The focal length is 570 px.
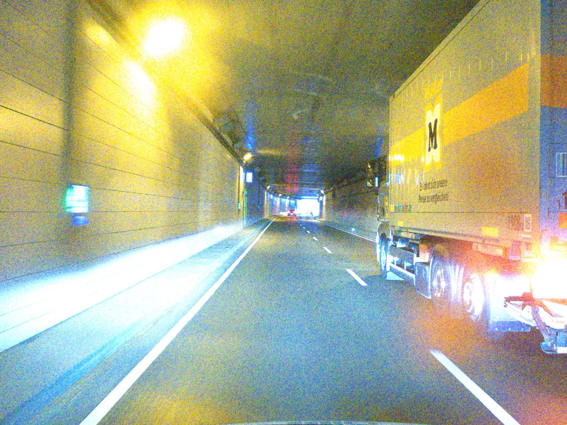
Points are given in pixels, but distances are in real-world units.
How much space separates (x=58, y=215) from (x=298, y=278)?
7.28 m

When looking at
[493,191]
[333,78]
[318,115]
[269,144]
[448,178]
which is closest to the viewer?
[493,191]

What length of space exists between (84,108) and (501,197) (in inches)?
199

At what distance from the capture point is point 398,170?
38.2 feet

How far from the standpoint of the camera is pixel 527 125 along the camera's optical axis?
546cm

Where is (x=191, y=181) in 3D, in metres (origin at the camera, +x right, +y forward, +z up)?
(-2.45, 15.30, 0.79)

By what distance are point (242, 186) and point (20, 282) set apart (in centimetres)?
2805

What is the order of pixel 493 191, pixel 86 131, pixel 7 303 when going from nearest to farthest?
1. pixel 7 303
2. pixel 493 191
3. pixel 86 131

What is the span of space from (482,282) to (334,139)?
1960cm

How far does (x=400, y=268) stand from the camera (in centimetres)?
1151

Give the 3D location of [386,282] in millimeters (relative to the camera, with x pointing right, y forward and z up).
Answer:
(2285, 12572, -1479)

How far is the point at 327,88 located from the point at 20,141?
35.4 feet

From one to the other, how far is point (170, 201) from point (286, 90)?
198 inches

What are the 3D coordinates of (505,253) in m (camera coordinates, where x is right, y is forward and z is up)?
(2.39, 6.08, -0.42)

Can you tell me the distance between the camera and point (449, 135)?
803 centimetres

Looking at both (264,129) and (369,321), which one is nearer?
(369,321)

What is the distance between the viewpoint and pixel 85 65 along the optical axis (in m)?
7.02

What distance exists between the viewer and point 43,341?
5.95 meters

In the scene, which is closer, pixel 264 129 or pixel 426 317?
pixel 426 317

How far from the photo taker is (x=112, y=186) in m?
8.35

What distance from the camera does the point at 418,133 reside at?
9.94 metres

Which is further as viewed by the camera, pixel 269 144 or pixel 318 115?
pixel 269 144

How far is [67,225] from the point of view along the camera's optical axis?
6.67 metres
